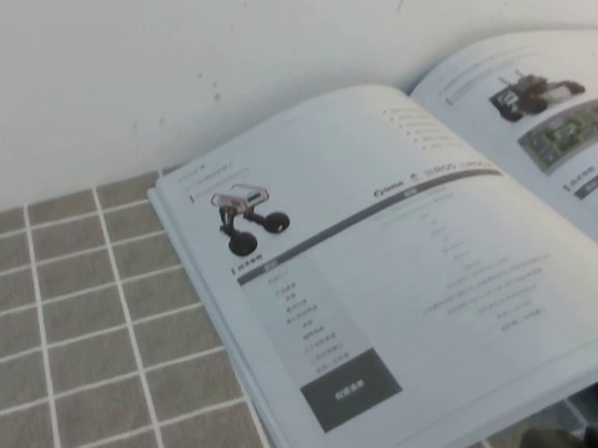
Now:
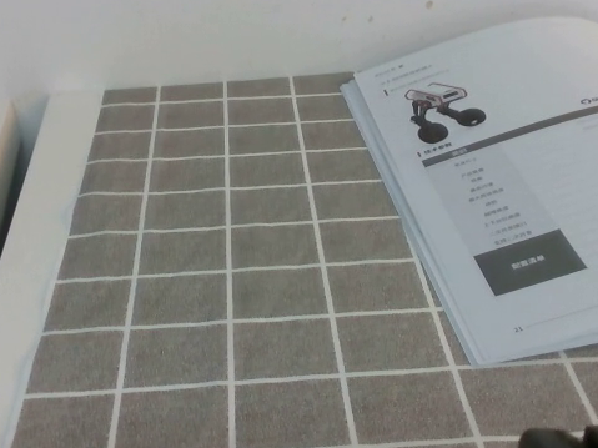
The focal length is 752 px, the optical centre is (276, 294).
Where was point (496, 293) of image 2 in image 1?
[325, 430]
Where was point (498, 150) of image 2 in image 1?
[306, 258]
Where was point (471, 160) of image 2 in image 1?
[283, 274]
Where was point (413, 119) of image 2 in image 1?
[222, 229]
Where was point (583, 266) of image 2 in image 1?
[399, 388]
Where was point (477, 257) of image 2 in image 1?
[303, 389]
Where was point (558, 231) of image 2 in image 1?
[372, 350]
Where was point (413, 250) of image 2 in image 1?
[243, 386]
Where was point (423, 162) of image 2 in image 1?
[238, 280]
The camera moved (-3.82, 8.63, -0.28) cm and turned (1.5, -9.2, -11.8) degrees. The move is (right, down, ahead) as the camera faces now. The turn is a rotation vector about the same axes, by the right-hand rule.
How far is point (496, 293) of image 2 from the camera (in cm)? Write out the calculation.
In image 1: (325, 430)
Lens distortion: small
With the camera's turn undone = (325, 430) rotated by (-1.5, 9.2, 11.8) degrees = (416, 473)
Parallax in y = 473 − 293 = 180 px
Pixels from centre = 473 − 294 = 179 px
Depth = (focal length × move down − pixels from centre × move ahead) ÷ parallax = (752 × 8.63 − 179 × (-0.28)) ÷ 180 = (6489.76 − (-50.12)) ÷ 180 = 6539.88 ÷ 180 = 36.3 cm
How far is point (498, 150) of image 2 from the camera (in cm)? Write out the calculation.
In image 1: (306, 258)
Lens distortion: small
With the camera's turn undone = (306, 258) rotated by (-1.5, 9.2, 11.8) degrees = (433, 297)
Parallax in y = 297 − 150 = 147 px
Pixels from centre = 297 − 294 = 3 px
Depth = (focal length × move down − pixels from centre × move ahead) ÷ parallax = (752 × 8.63 − 3 × (-0.28)) ÷ 147 = (6489.76 − (-0.84)) ÷ 147 = 6490.6 ÷ 147 = 44.2 cm
